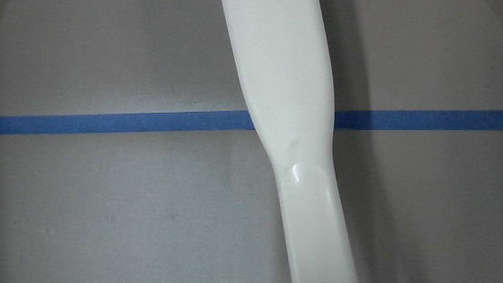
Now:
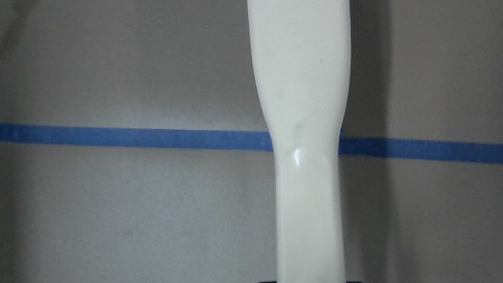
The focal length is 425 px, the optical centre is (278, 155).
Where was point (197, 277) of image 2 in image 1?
[182, 259]
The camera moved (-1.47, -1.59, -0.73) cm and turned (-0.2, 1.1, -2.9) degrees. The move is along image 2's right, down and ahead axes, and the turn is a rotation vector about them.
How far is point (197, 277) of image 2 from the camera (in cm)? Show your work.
Same point in image 1: (182, 259)
Lens distortion: small
Without the rotation = (182, 259) rotated by (0.2, -1.1, 2.9) degrees = (168, 253)
Parallax in x = 168 - 197 = -29 px
Pixels from centre = 168 - 278 = -110 px
Depth = (focal length * move right - pixels from centre * move ahead) / parallax = (425 * (-1.47) - (-110) * (-0.73)) / (-29) = (-624.75 - 80.3) / (-29) = -705.05 / (-29) = 24.3 cm
